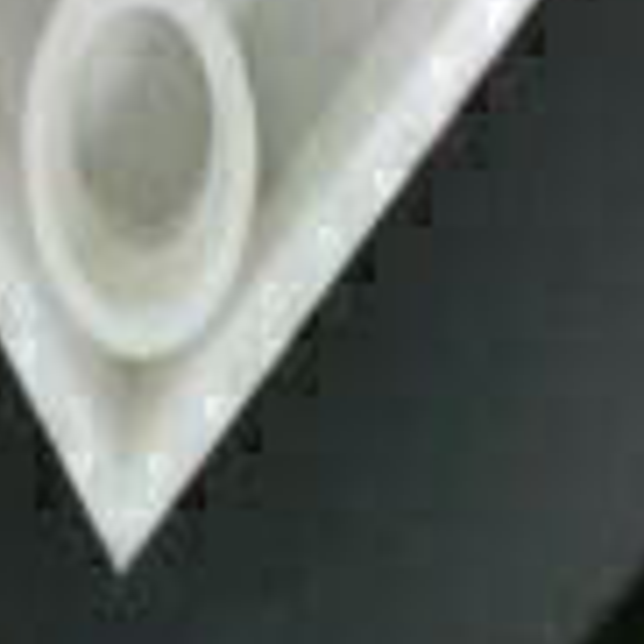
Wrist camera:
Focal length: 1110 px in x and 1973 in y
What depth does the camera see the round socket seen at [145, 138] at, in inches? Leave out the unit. 7.2
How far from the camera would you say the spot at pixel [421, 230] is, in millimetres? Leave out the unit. 192
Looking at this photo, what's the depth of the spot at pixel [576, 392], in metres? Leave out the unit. 0.201
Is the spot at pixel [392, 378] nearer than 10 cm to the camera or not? nope
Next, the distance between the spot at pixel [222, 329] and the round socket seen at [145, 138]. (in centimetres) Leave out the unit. 2.2
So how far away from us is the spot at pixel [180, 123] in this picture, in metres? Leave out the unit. 0.183
